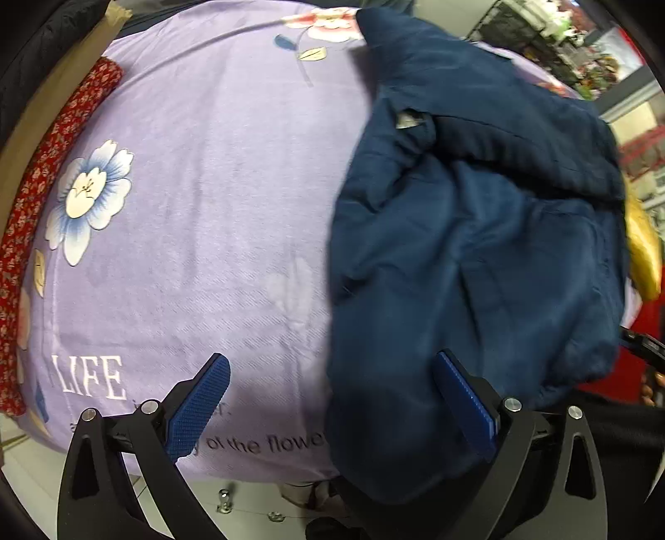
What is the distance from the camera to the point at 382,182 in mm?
174

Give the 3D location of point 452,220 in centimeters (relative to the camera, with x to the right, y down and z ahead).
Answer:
(10.0, -5.0, 19.2)

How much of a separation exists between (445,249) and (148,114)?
12.68 inches

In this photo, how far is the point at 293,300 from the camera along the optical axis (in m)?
0.180

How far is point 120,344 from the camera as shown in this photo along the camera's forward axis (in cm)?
14.4

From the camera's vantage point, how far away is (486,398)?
70mm

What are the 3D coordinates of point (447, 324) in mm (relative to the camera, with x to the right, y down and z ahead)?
(68, 26, 138)

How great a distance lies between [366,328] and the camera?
0.130 m

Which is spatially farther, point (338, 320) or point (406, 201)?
point (406, 201)

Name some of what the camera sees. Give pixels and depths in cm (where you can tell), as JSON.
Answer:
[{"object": "large navy blue padded jacket", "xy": [470, 233], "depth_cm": 19.3}, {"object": "red patterned cloth", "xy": [42, 175]}, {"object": "lilac flowered sheet", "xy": [200, 187], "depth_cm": 18.0}]

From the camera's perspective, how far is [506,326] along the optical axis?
5.23 inches

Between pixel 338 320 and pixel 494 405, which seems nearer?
pixel 494 405

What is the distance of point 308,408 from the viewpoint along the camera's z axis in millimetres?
166

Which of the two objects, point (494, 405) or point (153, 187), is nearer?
point (494, 405)

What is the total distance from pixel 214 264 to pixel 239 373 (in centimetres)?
8.0

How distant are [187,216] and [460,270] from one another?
213mm

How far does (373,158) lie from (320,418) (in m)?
0.194

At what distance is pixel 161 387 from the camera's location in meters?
0.147
